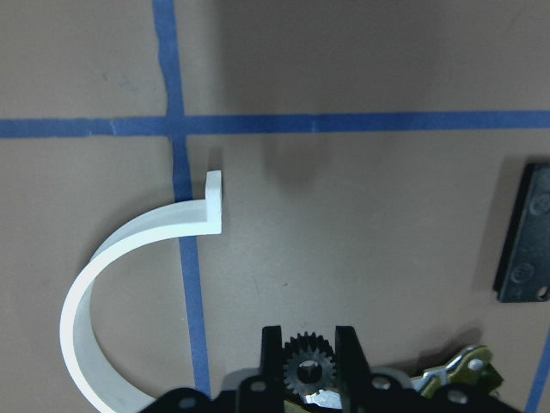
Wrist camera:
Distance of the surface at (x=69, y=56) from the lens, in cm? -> 19 centimeters or so.
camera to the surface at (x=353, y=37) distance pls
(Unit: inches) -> It's 8 inches away.
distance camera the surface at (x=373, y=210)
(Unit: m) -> Depth: 0.23 meters.
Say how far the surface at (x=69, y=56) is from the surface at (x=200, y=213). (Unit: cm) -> 10 centimeters
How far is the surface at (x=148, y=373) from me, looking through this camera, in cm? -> 26 centimeters.
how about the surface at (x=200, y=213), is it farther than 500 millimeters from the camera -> no
